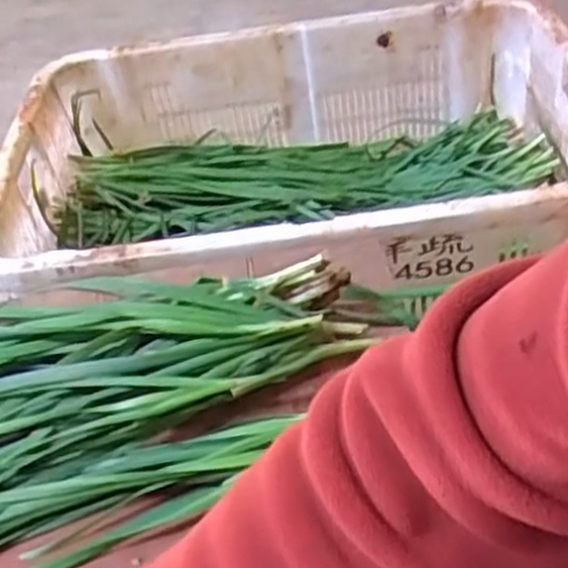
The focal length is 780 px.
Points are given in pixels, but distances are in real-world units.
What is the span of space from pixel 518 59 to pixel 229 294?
0.613m

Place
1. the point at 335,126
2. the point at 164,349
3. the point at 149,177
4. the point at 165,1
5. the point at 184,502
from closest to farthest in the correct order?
the point at 184,502 → the point at 164,349 → the point at 149,177 → the point at 335,126 → the point at 165,1

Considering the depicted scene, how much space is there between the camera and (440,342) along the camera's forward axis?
296mm

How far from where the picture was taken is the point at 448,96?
1.019 meters

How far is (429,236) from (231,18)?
1.212m

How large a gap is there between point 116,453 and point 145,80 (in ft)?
1.919

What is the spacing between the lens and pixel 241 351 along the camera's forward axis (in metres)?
0.530

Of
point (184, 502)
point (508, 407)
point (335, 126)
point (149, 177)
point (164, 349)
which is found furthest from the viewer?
point (335, 126)

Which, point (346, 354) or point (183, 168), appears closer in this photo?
point (346, 354)

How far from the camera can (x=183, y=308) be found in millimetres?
556

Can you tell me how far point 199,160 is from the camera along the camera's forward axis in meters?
0.966

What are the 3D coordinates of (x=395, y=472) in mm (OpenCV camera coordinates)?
(42, 72, 296)

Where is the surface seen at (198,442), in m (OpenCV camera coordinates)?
(-0.055, 0.103, 0.509)

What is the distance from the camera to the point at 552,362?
25.1 cm

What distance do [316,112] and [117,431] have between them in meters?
0.632

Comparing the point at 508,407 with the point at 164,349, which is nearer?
the point at 508,407

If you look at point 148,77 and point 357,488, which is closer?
point 357,488

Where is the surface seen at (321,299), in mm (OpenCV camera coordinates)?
(28, 12, 567)

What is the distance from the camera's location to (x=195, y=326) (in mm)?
545

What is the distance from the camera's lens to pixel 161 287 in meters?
0.566

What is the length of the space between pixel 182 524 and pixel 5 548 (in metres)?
0.110

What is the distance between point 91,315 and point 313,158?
1.714ft

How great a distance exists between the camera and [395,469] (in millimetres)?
296
